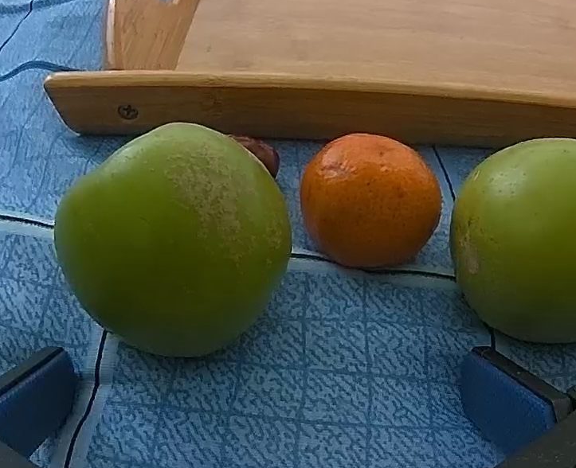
[INFO] the surface at column 486, row 57 camera range (cm): 27.4
[INFO] Distance (the surface at column 385, row 465, the surface at column 487, row 334) (cm): 5.1
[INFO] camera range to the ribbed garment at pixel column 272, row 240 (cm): ribbed garment not visible
[INFO] the wooden tray at pixel column 403, row 28 depth from viewpoint (cm): 29.1
[INFO] shallower of the surface at column 80, row 173 and the green fruit at pixel column 170, row 241: green fruit at pixel column 170, row 241
